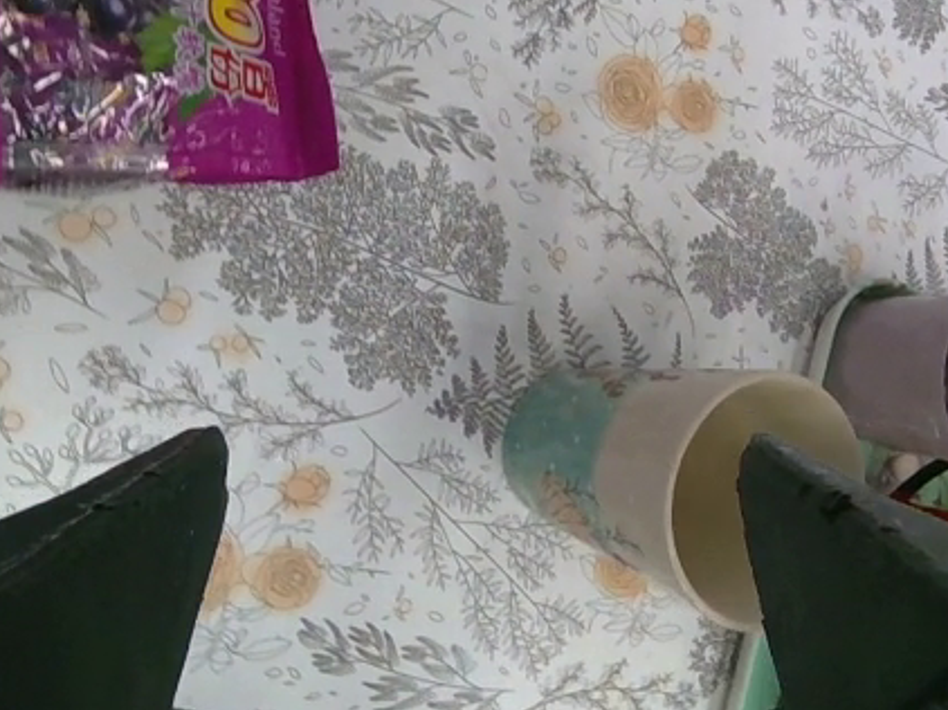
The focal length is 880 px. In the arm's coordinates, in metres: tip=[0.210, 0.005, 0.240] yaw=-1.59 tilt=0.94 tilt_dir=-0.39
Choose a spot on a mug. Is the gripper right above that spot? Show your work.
Mug: pixel (625, 454)
Where the gripper would land: (225, 360)
Gap right in the image ≈ 0.123 m
Gap up in the image ≈ -0.030 m
Image right, in the arm's axes = (cos(yaw), sin(yaw)) = (cos(-1.59), sin(-1.59)) = (-0.019, -1.000)
Image up, in the arm's axes = (-sin(yaw), cos(yaw)) = (1.000, -0.019)
Move = gap right × image right + gap up × image up = 0.123 × (-0.019, -1.000) + (-0.030) × (1.000, -0.019) = (-0.032, -0.122) m
New position = tip + move = (0.210, 0.005) + (-0.032, -0.122) = (0.178, -0.117) m
Length of the move = √((-0.032)² + (-0.122)²) = 0.126 m
Lined up (within 0.02 m)? 0.126 ≥ 0.02, so no
